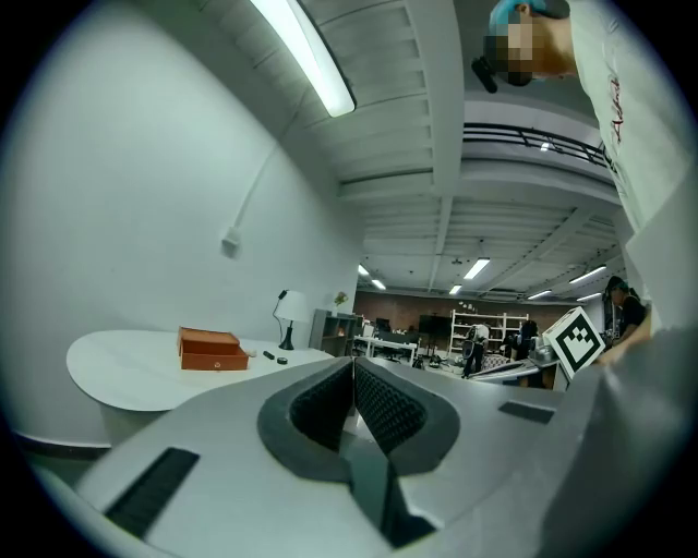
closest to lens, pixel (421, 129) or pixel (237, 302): Pixel (237, 302).
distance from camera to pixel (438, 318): 16.4 feet.
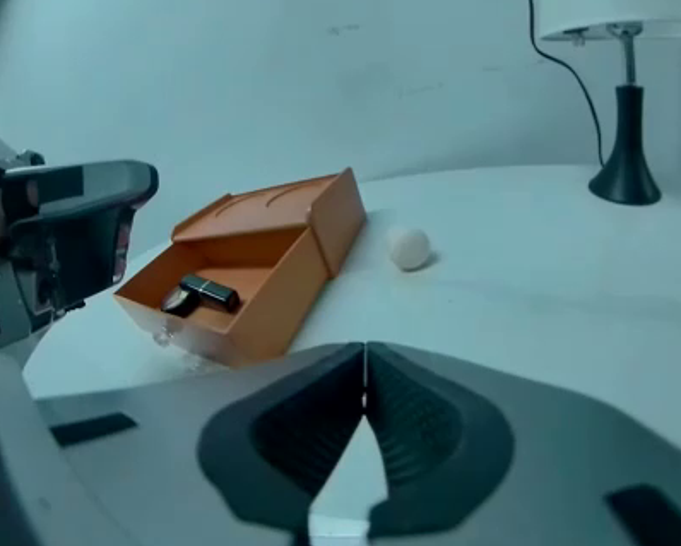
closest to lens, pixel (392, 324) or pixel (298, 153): Pixel (392, 324).
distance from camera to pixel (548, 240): 0.7 feet.
